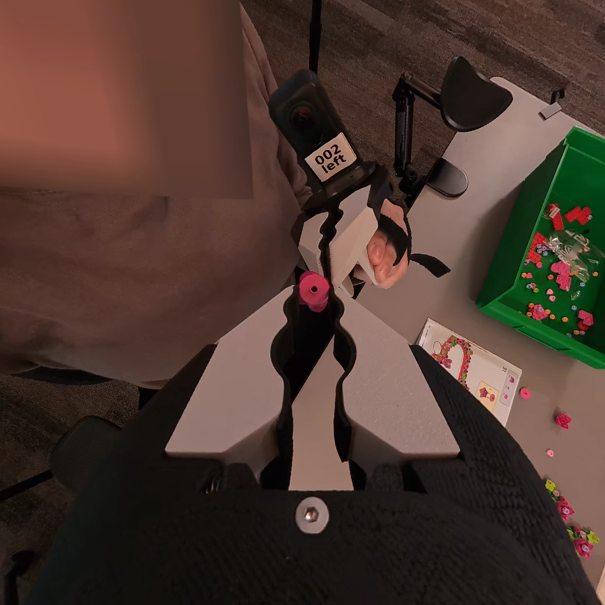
Give me the range from the camera to the instruction booklet seen at [466, 366]. Use mm. Leave out the unit.
Answer:
429
What's the depth to the spot at pixel [118, 361], in mm? Leave out the unit.
Answer:
293
What's the camera's distance to the spot at pixel [107, 427], in mm? Leave out the unit.
Answer:
428
Work out how far the spot at pixel [458, 41] is from the camera's viewpoint. Use mm. Leave out the unit.
Answer:
1620
Which is farther out, the grey table seen at [492, 194] or the spot at pixel [163, 376]?
Answer:
grey table seen at [492, 194]
